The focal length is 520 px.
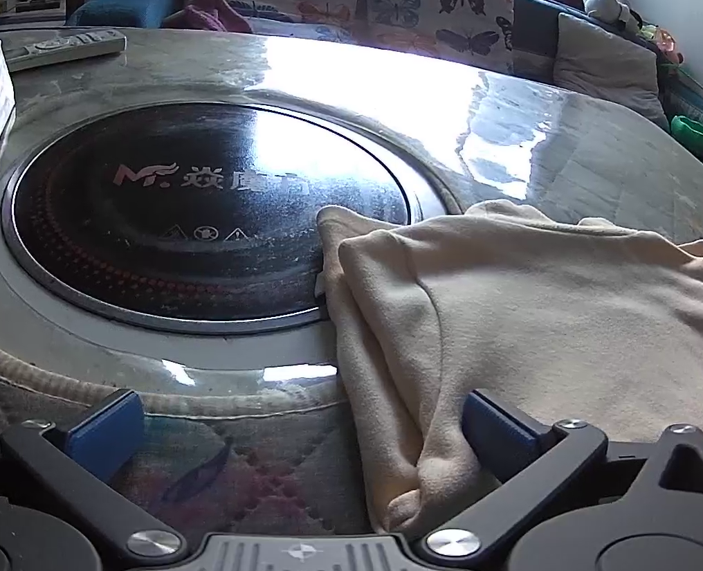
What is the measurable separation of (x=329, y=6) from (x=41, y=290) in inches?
66.14

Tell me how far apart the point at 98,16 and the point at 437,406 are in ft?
4.020

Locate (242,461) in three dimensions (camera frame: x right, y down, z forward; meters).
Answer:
(-0.033, 0.054, 0.149)

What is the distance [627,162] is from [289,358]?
42.4cm

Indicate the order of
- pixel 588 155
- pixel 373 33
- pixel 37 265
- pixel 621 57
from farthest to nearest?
pixel 621 57 → pixel 373 33 → pixel 588 155 → pixel 37 265

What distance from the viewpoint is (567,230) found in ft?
0.837

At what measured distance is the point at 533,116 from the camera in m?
0.483

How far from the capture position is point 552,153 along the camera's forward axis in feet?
1.350

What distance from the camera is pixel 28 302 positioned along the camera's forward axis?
0.177 metres

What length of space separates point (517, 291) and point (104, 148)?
246mm

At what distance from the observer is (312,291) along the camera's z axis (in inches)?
8.71

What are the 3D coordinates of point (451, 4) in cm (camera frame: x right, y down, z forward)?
(38.2, -101.0, 164.1)

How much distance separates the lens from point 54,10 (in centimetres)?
286.0

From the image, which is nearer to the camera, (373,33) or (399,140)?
(399,140)

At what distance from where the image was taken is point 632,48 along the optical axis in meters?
1.858

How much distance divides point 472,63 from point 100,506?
1940 millimetres

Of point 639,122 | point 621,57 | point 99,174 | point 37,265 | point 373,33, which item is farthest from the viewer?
point 621,57

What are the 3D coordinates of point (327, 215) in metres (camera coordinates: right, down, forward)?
(-0.011, -0.033, 0.241)

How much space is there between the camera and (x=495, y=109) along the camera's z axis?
1.522 ft

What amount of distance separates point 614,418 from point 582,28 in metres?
2.181

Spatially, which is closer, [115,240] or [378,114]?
[115,240]

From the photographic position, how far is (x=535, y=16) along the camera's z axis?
1811 mm

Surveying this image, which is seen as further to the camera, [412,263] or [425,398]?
[412,263]
